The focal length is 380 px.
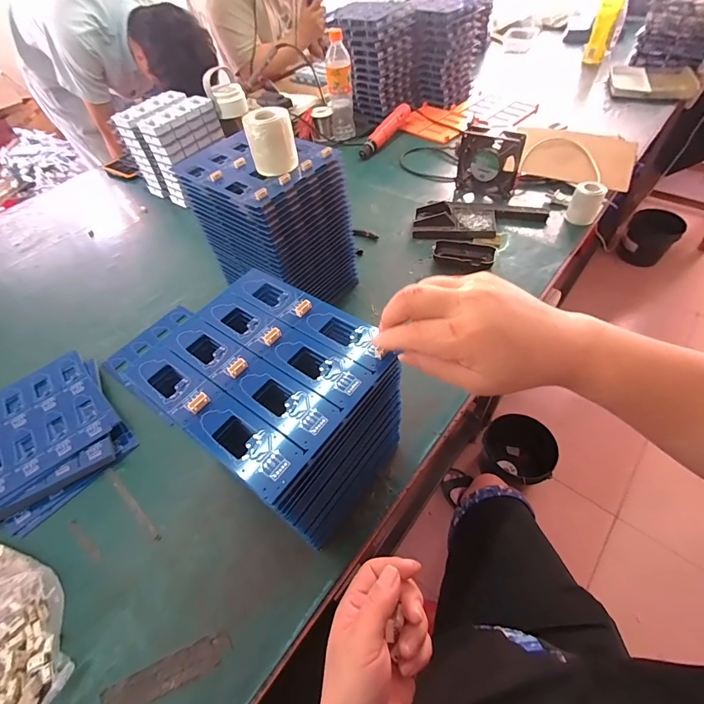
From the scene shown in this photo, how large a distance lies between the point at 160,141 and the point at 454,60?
82.5 cm

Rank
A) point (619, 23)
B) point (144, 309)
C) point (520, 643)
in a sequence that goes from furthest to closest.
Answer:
point (619, 23) → point (144, 309) → point (520, 643)

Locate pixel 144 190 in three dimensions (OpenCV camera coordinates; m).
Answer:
(-0.526, -0.408, 0.952)

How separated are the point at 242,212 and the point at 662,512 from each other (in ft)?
3.963

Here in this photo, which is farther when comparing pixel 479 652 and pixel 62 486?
pixel 62 486

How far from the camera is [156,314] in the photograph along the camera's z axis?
683 millimetres

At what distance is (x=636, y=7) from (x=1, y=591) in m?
2.546

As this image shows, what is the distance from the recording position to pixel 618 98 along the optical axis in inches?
42.03

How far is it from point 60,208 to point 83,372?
0.631 meters

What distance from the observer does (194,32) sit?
1.046m

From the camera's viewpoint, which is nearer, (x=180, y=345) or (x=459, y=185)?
(x=180, y=345)

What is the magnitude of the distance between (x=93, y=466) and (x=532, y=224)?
0.853 metres

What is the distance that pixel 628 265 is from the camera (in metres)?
1.673

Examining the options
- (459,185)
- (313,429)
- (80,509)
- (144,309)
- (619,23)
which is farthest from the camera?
(619,23)

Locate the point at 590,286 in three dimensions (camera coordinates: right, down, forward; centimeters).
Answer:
(110.6, -30.4, 174.0)

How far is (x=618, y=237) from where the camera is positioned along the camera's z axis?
5.410 ft

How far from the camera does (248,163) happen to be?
1.715 ft

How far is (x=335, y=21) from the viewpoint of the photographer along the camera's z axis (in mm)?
974

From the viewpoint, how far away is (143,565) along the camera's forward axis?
1.436 ft

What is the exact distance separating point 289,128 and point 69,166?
8.169 feet

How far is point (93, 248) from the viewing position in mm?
827

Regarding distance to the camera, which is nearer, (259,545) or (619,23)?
(259,545)

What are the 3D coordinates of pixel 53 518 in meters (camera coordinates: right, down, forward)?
(-0.376, 0.211, 0.474)
